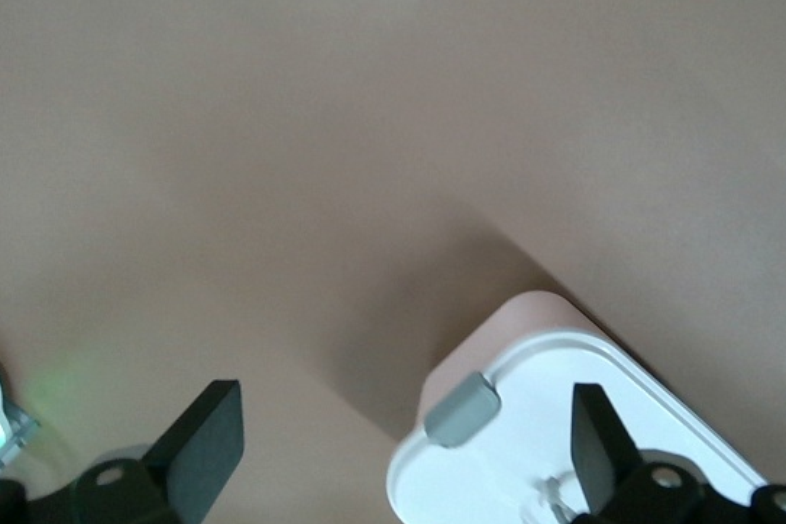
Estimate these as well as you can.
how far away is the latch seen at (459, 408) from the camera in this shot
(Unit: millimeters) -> approx. 432 millimeters
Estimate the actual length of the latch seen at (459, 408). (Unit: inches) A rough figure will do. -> approx. 3 inches
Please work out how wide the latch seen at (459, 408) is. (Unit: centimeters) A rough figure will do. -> approx. 4 centimeters
